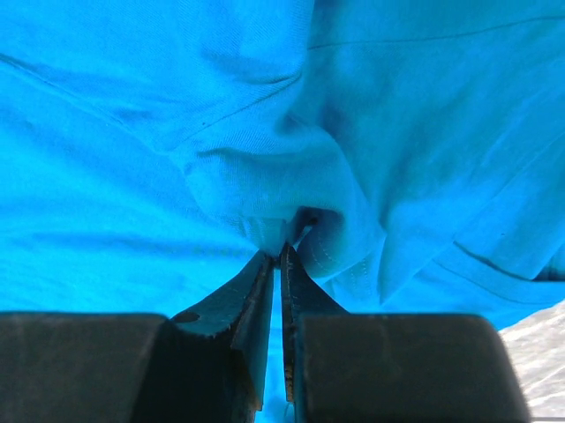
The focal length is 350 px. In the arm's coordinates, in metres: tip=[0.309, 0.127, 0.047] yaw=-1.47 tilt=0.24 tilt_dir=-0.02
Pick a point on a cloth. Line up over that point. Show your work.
Cloth: at (177, 134)
Spot straight below the gripper: (277, 247)
Error right in the picture ≈ -0.040 m
Error up in the picture ≈ 0.044 m
Picture right, in the arm's axes = (cos(yaw), sin(yaw)) = (cos(-1.47), sin(-1.47)) = (0.101, -0.995)
Picture up, in the arm's axes = (-sin(yaw), cos(yaw)) = (0.995, 0.101)
Move = error right · picture right + error up · picture up = -0.040 · (0.101, -0.995) + 0.044 · (0.995, 0.101) = (0.040, 0.044) m
Goal = tip + move = (0.309, 0.127) + (0.040, 0.044) = (0.349, 0.171) m
Distance to move = √(0.040² + 0.044²) = 0.059 m
Lined up to begin with (within 0.02 m)? 0.059 ≥ 0.02, so no
